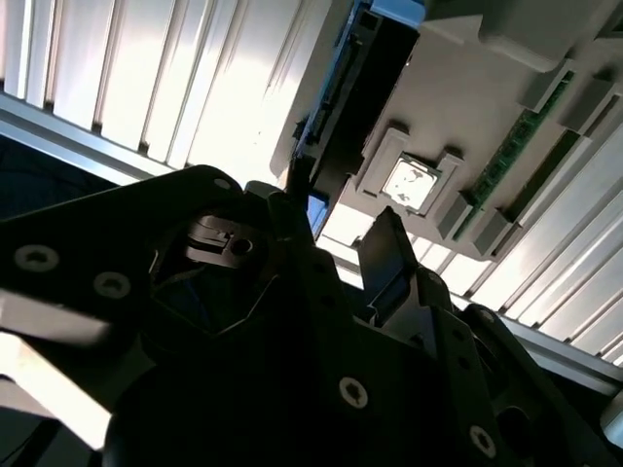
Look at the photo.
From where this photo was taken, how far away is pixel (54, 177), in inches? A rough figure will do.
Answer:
49 in, roughly.
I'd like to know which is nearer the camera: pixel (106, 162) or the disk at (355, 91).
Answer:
The disk at (355, 91) sits closer.
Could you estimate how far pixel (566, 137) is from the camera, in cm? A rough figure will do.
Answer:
The depth is 28 cm.
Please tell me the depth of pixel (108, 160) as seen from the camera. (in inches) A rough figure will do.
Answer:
The camera is 13 in from pixel (108, 160).
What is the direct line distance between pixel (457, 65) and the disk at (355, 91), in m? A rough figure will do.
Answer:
Roughly 0.17 m.
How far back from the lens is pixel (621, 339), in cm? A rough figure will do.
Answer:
Maybe 37 cm.
